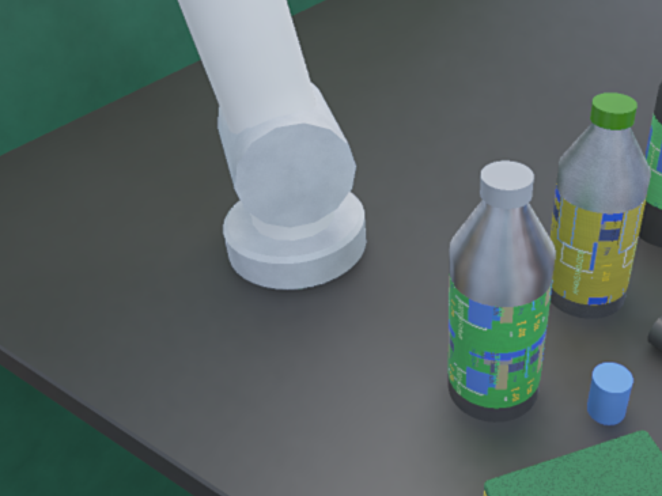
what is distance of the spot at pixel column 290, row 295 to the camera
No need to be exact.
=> 61 cm
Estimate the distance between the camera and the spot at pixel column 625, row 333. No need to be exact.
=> 54 cm
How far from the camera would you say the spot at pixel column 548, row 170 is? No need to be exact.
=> 72 cm
